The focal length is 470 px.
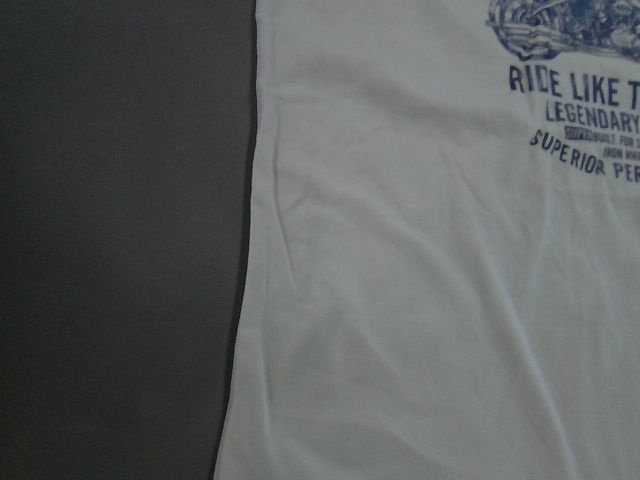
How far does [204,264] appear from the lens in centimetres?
20.9

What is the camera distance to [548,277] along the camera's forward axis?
0.793ft

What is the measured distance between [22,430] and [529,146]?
0.895 ft

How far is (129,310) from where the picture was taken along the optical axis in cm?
20.0

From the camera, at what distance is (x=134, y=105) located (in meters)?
0.215

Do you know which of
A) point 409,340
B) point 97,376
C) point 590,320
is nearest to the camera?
point 97,376

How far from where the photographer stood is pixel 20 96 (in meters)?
0.205

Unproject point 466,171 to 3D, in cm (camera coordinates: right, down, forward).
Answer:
(7.6, -3.7, 24.1)

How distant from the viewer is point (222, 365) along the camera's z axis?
0.205 meters

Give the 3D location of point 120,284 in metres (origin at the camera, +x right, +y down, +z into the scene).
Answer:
(-0.086, 0.018, 0.201)

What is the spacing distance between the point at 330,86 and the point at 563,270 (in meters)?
0.154

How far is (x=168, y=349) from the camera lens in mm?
201

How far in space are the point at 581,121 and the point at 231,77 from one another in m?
0.194

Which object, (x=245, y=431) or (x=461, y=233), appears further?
(x=461, y=233)

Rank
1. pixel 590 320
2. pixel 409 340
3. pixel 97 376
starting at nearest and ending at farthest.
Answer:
pixel 97 376 < pixel 409 340 < pixel 590 320

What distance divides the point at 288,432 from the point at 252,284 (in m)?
0.067

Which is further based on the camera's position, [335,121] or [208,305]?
[335,121]

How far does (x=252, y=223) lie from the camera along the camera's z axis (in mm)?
215

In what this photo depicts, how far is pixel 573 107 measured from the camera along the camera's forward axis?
262 millimetres

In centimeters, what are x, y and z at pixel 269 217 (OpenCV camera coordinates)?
(-2.4, -1.2, 21.6)

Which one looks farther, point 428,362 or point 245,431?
point 428,362

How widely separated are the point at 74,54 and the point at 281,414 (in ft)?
0.618

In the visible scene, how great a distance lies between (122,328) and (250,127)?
108 mm
